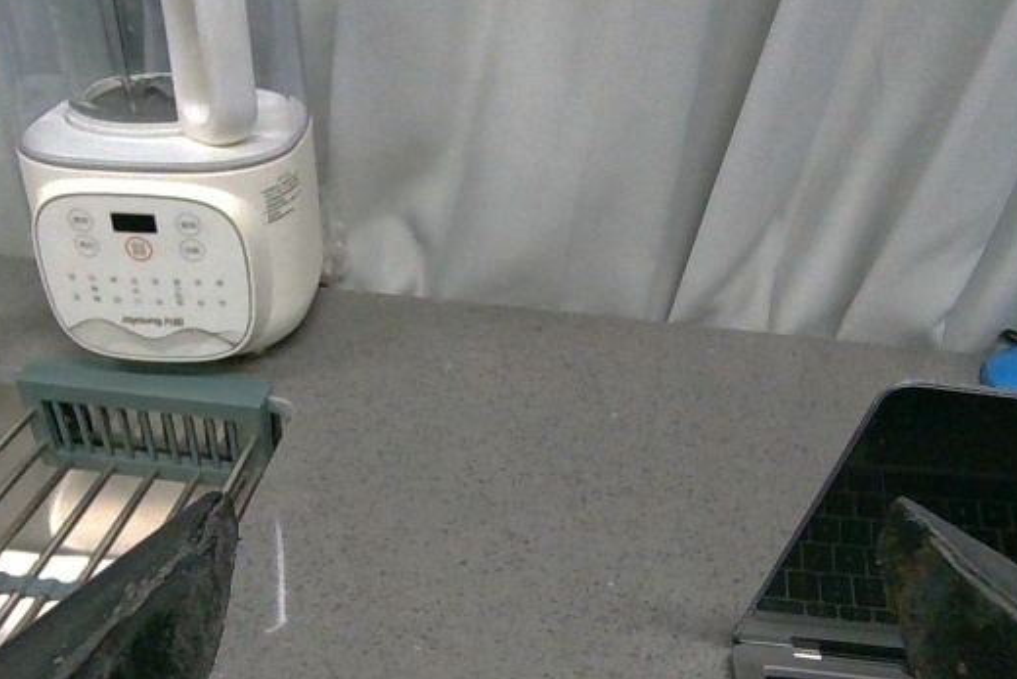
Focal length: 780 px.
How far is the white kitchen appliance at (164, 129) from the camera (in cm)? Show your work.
Physical size ≈ 20.4 cm
Edges: (20, 148), (305, 112)
Size in the image = √((305 − 20)² + (148 − 112)²) = 287 px
Distance = focal length × physical size / size in the image = 780 × 20.4 / 287 = 55.4 cm
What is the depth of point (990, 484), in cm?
31.5
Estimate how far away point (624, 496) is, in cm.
53.3
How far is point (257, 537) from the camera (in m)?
0.479
